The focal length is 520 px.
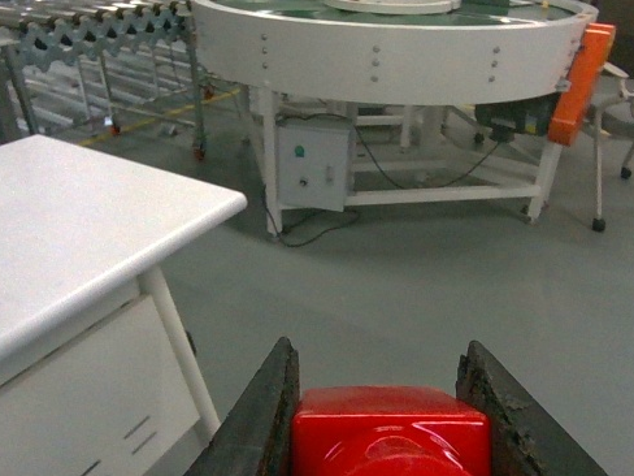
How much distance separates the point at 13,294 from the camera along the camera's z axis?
1.811ft

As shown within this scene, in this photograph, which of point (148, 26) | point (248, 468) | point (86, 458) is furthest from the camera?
point (148, 26)

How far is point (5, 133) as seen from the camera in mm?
1259

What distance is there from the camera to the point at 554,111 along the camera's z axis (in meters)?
1.88

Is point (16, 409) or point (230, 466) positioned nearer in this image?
point (230, 466)

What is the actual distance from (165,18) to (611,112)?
6.502ft

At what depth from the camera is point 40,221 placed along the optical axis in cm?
69.0

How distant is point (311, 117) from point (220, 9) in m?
0.48

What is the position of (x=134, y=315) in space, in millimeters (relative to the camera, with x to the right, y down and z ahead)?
(-276, 118, 793)

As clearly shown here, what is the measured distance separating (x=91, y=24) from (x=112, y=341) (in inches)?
69.34

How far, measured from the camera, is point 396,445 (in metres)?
0.07

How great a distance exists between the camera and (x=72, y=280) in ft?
1.88

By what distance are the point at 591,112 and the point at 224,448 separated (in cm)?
250.8

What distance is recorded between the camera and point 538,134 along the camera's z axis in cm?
194.1

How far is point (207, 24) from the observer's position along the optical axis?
1.89 metres

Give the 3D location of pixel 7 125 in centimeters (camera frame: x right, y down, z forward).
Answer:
(-73.7, -26.7, 125.5)

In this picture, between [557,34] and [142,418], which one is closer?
[142,418]
